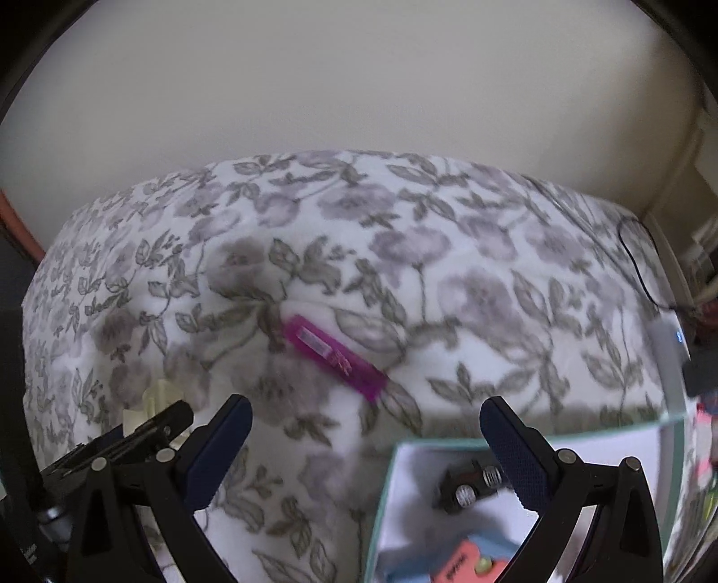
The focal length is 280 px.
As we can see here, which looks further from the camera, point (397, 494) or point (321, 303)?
point (321, 303)

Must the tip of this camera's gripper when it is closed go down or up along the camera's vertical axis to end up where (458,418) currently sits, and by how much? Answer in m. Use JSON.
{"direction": "down", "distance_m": 0.031}

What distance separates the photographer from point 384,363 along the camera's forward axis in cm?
18.2

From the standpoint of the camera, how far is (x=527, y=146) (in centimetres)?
27.0

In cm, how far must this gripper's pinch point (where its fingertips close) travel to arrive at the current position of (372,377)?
4.2

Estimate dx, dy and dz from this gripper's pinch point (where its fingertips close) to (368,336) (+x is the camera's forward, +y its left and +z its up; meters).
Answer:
(0.057, -0.002, 0.023)

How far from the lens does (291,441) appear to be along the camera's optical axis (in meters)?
0.163

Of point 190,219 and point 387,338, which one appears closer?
point 387,338

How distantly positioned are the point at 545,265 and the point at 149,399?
35.0 cm

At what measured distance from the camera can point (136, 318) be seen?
0.686ft

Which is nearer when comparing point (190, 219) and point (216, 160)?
point (190, 219)

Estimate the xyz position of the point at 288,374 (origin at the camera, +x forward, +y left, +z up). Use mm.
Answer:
(184, 52, -41)

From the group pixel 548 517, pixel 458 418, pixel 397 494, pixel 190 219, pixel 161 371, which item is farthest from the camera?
pixel 190 219

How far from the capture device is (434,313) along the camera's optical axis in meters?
0.200

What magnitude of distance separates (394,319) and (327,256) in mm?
80

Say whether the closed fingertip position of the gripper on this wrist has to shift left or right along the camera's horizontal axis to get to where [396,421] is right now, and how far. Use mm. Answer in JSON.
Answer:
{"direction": "right", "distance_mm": 20}

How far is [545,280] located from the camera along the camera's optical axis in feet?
0.686

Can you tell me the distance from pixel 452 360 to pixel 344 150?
28.7cm

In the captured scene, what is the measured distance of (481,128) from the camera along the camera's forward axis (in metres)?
0.264

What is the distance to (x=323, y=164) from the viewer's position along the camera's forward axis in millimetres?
295

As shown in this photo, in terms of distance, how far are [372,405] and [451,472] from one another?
0.067 meters

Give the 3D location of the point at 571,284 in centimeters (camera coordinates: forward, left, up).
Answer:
(20.7, -19.5, 2.9)

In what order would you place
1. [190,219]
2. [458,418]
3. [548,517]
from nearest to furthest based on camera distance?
[548,517], [458,418], [190,219]

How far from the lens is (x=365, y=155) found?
300mm

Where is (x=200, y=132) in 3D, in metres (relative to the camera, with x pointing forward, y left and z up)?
(0.291, 0.245, 0.276)

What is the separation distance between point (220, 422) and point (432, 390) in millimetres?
134
